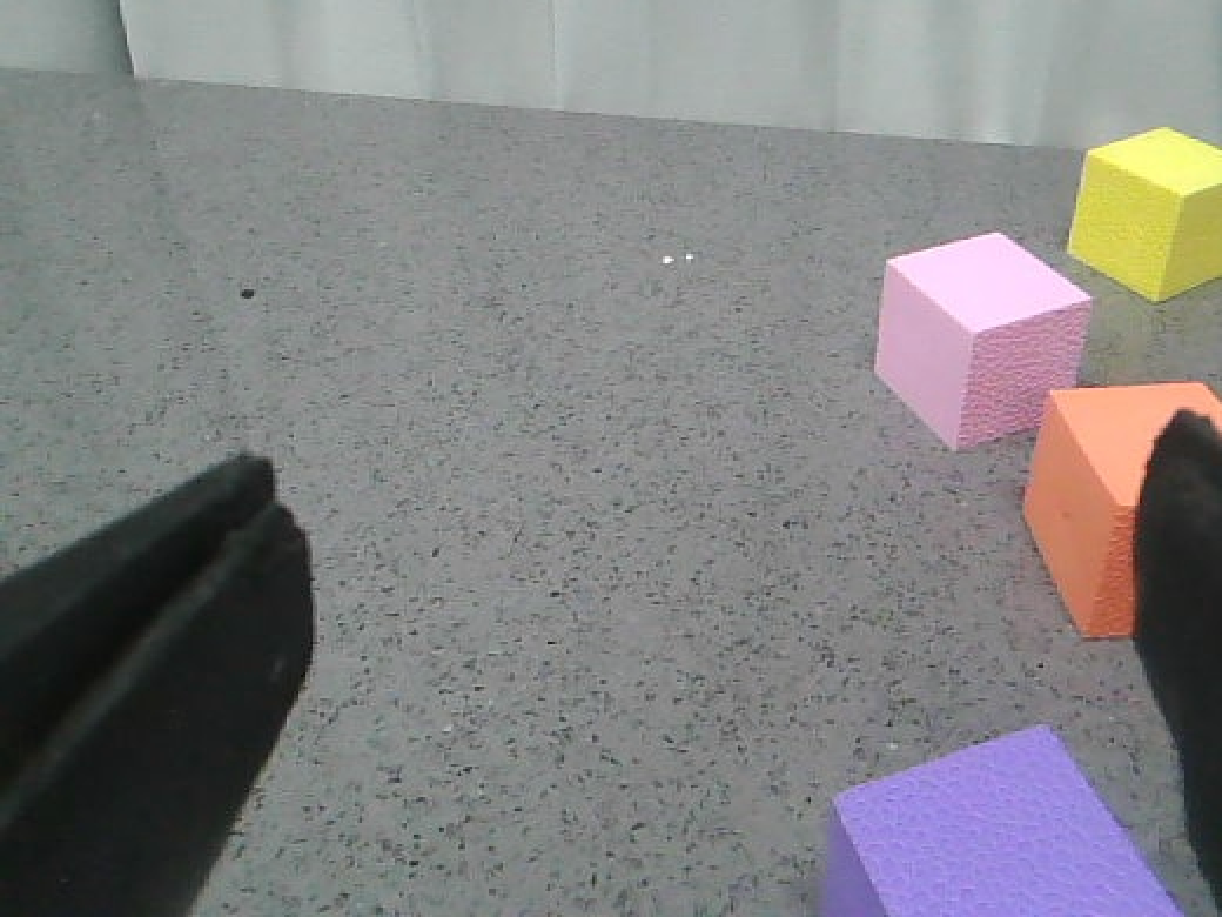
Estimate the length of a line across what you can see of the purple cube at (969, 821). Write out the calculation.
Actual size ≈ 6.5 cm
Edges: (830, 821), (1115, 821)
Size in the image = 1115 − 830 = 285 px
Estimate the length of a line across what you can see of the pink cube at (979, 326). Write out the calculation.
Actual size ≈ 8.1 cm
Edges: (904, 402), (1042, 264)
Size in the image = √((1042 − 904)² + (402 − 264)²) = 195 px
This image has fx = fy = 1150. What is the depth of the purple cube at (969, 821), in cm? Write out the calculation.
Depth = focal length × actual size / size in the image = 1150 × 6.5 / 285 = 26.2 cm
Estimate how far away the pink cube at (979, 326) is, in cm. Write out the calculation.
Depth = focal length × actual size / size in the image = 1150 × 8.1 / 195 = 47.8 cm
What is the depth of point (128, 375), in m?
0.50
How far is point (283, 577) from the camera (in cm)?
8.8
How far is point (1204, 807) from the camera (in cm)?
8.9
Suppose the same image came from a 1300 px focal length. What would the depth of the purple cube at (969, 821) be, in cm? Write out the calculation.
Depth = focal length × actual size / size in the image = 1300 × 6.5 / 285 = 29.6 cm
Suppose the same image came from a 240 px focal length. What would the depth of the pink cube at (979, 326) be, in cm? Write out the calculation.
Depth = focal length × actual size / size in the image = 240 × 8.1 / 195 = 10.0 cm
